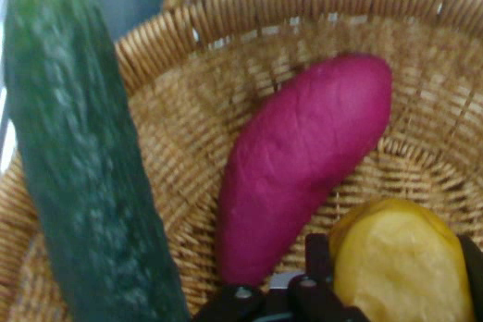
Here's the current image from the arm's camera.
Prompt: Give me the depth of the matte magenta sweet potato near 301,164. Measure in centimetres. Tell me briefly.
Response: About 22.0cm from the camera.

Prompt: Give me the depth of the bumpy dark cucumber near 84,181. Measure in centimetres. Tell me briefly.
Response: About 17.9cm from the camera.

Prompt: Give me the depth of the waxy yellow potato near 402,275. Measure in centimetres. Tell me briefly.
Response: About 14.9cm from the camera.

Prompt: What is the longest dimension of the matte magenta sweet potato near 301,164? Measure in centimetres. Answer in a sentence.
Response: It comes to about 10.6cm.

